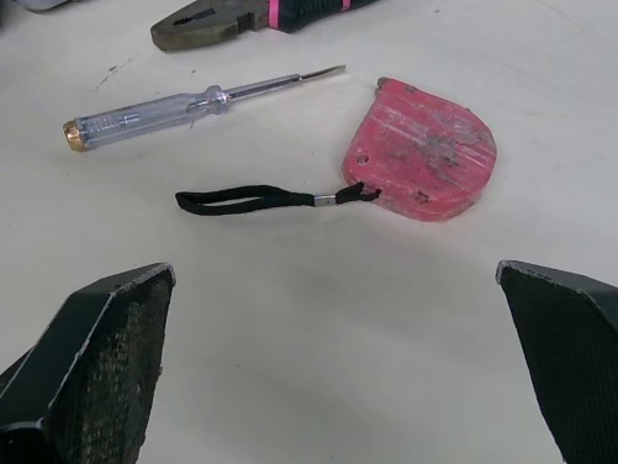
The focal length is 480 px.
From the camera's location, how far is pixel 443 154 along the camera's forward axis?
0.673 feet

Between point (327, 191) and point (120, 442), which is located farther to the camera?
point (327, 191)

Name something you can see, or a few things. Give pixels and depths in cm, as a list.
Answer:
- tape measure (421, 151): 20.5 cm

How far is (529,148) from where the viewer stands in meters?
0.24

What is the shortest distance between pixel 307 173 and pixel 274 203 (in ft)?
0.08

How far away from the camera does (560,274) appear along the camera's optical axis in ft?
0.29

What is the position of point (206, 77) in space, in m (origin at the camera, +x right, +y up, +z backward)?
(-0.052, 0.078, -0.244)

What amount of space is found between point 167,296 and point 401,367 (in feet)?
0.31

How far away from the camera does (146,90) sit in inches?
9.34

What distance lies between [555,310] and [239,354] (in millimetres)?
109

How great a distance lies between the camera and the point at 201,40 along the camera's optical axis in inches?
9.48

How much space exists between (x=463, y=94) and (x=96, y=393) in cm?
23.6

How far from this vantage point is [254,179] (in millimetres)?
210

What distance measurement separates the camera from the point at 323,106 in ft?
0.79

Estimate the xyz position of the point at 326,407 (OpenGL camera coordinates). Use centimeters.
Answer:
(0.5, -5.7, -15.5)

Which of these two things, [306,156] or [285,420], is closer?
[285,420]

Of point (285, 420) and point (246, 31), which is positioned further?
point (246, 31)

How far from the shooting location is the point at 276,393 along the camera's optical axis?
157mm
